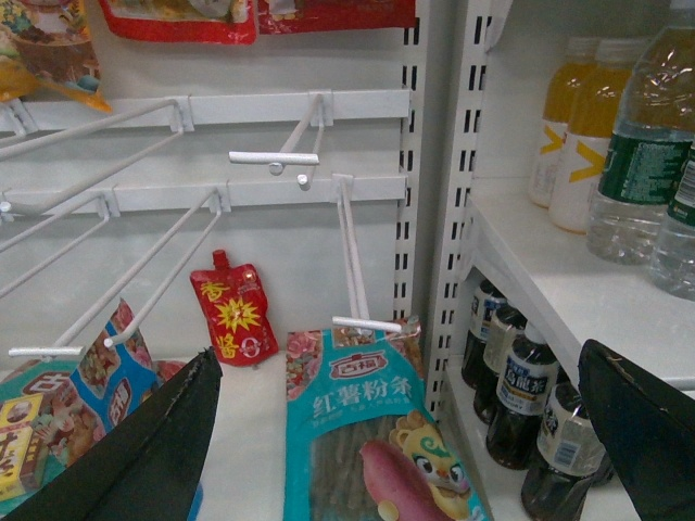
[request] Relative to the small red spouted pouch, tell me if the sweet potato is right or left in the image.
[reply] right
[request] At a 190 mm opening, is the small red spouted pouch narrow enough for the gripper fingers?
[reply] yes
[request] To reach the small red spouted pouch, which vertical direction in the picture must the sweet potato travel?
[reply] up
